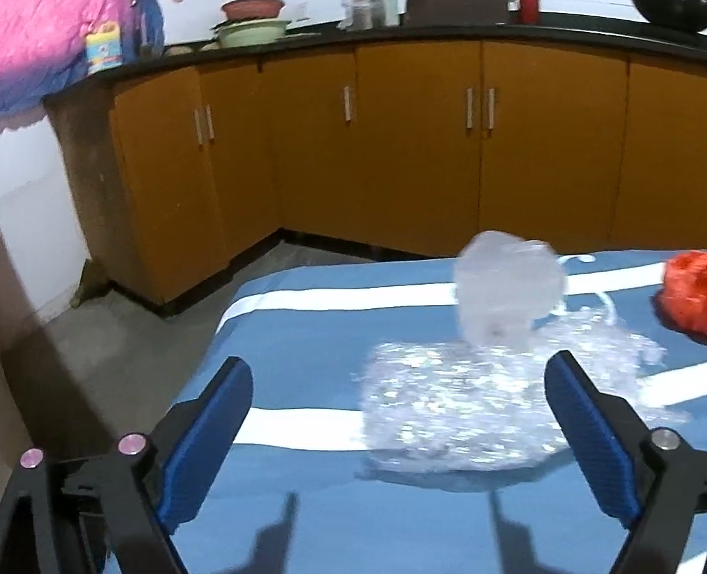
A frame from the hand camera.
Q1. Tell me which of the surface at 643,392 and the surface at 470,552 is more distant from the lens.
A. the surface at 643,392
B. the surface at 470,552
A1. A.

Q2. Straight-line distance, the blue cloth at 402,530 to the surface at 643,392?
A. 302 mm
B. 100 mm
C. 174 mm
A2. C.

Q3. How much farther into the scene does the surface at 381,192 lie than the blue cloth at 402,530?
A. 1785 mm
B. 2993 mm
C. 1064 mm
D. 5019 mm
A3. C.

